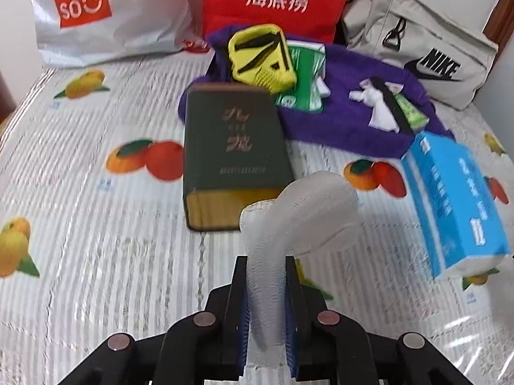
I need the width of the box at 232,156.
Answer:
It measures about 7.7 centimeters.
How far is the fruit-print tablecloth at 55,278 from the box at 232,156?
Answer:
I get 17.8 centimeters.
